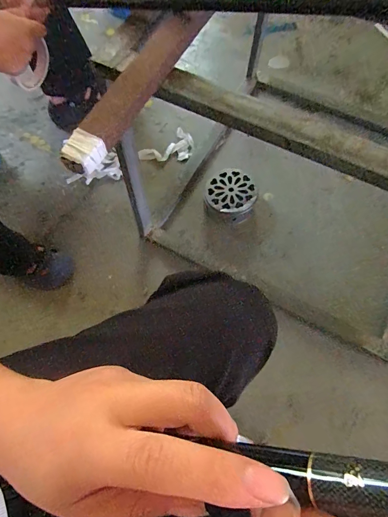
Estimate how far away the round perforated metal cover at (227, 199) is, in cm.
89.1
